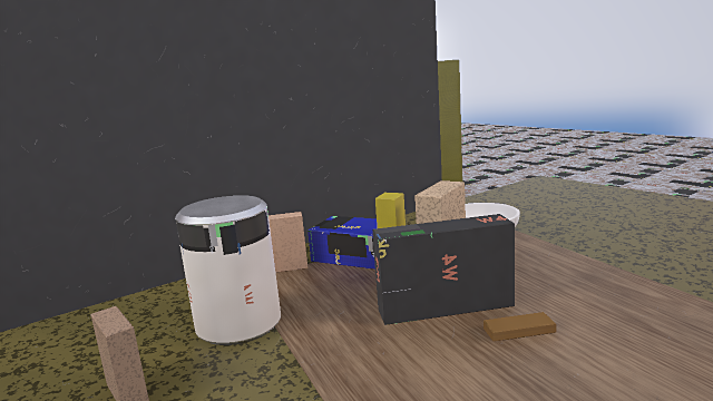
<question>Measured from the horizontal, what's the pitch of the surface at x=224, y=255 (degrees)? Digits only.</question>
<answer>90</answer>
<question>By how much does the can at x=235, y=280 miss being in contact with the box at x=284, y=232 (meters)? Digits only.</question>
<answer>0.078</answer>
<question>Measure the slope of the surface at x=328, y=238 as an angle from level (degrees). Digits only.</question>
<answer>90</answer>
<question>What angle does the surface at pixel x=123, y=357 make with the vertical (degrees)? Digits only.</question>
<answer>0</answer>
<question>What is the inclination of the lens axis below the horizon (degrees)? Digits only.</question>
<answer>15</answer>
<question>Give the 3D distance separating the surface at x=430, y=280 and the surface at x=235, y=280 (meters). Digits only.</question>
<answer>0.159</answer>
